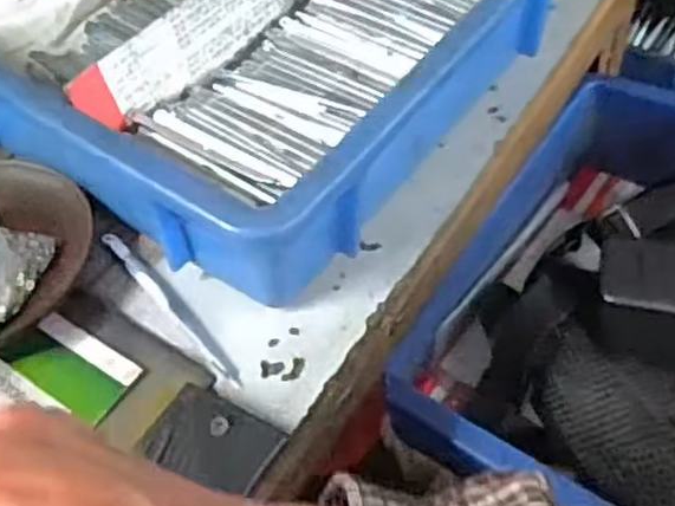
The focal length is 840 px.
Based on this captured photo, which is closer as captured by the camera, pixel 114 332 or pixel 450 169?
pixel 114 332

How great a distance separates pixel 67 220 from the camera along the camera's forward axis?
15.59 inches

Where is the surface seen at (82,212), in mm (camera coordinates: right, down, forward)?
(-123, -20, 396)

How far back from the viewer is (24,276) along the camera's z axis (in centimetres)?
37.5

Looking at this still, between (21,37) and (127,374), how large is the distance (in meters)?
0.255

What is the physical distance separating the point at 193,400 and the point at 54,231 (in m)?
0.120

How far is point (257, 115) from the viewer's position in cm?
39.8

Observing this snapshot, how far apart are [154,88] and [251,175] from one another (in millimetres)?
80

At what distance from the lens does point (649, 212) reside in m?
0.561

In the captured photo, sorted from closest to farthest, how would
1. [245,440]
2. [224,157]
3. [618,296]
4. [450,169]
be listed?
[245,440], [224,157], [450,169], [618,296]

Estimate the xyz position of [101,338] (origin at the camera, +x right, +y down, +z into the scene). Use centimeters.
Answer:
(-10.5, 3.8, 37.1)

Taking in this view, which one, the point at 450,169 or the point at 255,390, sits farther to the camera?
the point at 450,169

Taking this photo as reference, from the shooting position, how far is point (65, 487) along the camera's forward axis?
7.54 inches

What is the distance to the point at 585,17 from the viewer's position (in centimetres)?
49.9

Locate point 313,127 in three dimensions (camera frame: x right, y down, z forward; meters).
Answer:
(-0.011, -0.060, 0.394)

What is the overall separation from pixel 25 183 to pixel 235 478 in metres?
0.186

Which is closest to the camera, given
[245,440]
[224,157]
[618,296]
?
[245,440]

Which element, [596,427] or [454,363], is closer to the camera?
[596,427]

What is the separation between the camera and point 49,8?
51.2 cm

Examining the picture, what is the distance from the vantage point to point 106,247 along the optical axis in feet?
1.312

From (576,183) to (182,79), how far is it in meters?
0.312

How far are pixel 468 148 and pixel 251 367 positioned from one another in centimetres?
16.4

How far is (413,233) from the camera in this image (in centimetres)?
40.1
